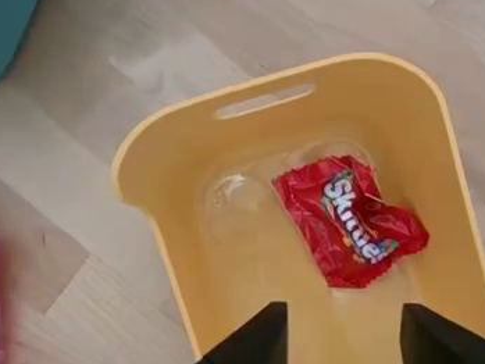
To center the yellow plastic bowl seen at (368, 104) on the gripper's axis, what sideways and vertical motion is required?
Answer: Right 0.020 m; up 0.041 m
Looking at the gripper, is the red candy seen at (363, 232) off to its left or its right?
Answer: Right
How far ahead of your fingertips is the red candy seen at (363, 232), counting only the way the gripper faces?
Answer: 0.135 m
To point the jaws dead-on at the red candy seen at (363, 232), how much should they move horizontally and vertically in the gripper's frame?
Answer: Right 0.020 m; down 0.026 m
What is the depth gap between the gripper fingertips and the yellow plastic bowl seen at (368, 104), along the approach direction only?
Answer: 0.134 m
